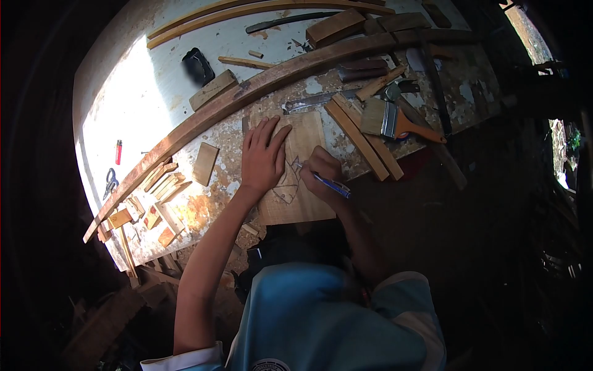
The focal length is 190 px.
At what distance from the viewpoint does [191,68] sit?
347 mm

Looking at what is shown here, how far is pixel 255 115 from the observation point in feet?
1.158

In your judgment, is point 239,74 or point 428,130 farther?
point 239,74

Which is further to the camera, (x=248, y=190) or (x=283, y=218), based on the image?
(x=283, y=218)

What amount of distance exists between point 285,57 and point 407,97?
11.38 inches

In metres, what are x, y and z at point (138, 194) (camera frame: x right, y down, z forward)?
(-0.525, 0.008, 0.450)

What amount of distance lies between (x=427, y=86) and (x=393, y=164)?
234 millimetres

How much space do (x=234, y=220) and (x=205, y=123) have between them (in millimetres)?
219

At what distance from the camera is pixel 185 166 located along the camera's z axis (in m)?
0.411

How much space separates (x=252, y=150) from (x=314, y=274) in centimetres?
26.4

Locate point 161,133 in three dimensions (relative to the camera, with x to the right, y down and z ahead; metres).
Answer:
(-0.369, -0.155, 0.391)

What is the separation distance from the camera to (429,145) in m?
0.360

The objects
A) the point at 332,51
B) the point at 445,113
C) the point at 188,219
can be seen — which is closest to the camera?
the point at 332,51

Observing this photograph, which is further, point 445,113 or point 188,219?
point 188,219

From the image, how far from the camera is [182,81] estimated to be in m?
0.358

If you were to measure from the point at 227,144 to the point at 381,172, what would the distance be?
0.337 m

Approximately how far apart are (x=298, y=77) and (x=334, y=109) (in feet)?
0.325

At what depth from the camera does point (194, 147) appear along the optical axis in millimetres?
396

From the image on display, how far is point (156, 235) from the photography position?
475mm

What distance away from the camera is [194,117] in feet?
1.082

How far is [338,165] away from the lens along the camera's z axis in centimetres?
30.5

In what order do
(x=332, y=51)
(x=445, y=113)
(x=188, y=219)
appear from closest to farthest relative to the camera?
(x=332, y=51), (x=445, y=113), (x=188, y=219)

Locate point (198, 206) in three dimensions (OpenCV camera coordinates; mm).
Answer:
(-259, 37, 433)
